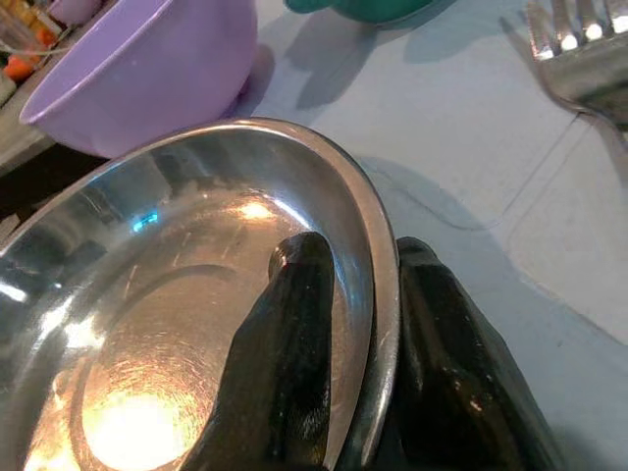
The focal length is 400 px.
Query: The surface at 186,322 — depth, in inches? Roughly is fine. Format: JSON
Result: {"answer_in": 6}
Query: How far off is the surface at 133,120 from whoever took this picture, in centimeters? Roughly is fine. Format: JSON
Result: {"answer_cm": 18}
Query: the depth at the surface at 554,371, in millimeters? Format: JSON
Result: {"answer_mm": 84}
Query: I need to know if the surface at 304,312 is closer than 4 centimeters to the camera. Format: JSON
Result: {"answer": false}
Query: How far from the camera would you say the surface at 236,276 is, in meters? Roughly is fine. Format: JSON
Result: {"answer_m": 0.14}
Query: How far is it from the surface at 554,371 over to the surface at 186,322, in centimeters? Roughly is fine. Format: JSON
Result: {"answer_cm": 11}
